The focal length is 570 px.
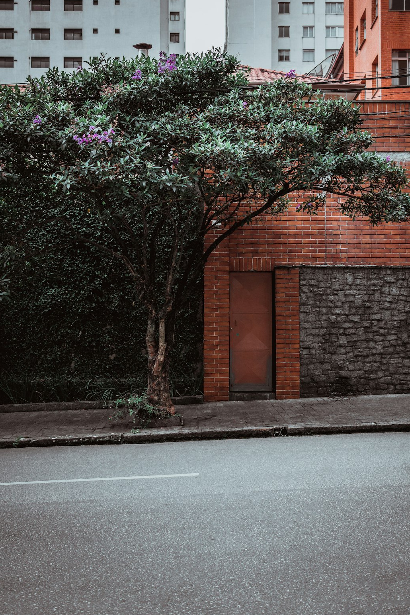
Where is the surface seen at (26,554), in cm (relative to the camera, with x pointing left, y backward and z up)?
(134, -429, -185)

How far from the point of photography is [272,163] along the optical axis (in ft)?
28.7

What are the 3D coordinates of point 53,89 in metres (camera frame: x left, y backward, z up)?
(2.59, -9.71, 3.72)

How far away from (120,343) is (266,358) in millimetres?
3151

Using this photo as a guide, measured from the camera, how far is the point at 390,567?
3.88m

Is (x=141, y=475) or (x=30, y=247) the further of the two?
(x=30, y=247)

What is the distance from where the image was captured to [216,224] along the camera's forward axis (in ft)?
34.0

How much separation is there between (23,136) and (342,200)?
22.3 feet

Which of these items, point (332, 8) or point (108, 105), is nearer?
point (108, 105)

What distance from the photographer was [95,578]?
3831mm

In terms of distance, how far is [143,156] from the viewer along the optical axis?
27.3 feet

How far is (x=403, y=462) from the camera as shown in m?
6.65

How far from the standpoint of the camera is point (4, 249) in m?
9.69

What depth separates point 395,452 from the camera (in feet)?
23.7

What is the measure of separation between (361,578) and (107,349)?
29.5ft

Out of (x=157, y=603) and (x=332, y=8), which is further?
(x=332, y=8)

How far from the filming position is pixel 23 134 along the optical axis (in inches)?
331

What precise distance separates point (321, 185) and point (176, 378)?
16.3 ft

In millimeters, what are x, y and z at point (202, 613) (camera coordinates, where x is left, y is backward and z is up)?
(18, -3374, -1808)

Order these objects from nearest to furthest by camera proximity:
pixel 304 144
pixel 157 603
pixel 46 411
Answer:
1. pixel 157 603
2. pixel 304 144
3. pixel 46 411

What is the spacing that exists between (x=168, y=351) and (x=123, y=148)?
11.6 ft

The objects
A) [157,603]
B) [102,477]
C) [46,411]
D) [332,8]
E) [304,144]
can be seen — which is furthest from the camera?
[332,8]

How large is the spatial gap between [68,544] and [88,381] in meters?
7.71
